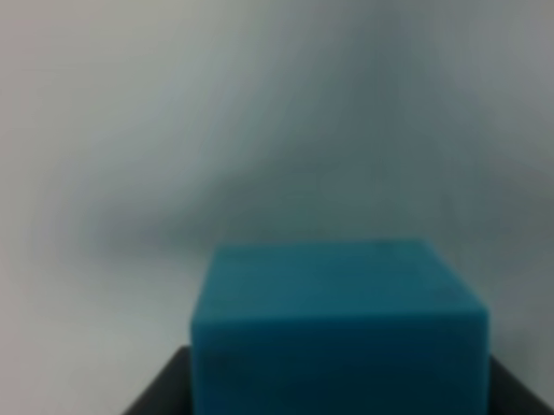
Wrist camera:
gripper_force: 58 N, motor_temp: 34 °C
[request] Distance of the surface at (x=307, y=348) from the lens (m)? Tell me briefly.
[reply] 0.104m from the camera.
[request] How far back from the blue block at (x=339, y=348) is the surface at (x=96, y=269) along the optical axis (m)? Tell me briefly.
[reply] The surface at (x=96, y=269) is 0.075m farther back.
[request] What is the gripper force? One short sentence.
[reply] The gripper force is 58 N.
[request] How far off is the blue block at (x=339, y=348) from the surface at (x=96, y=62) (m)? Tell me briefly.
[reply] Close to 0.106m.
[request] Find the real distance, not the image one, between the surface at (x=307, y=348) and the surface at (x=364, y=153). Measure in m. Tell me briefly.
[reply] About 0.080m.
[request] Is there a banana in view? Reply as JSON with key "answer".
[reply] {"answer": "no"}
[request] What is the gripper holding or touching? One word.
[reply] Block
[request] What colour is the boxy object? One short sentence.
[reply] It is teal blue.
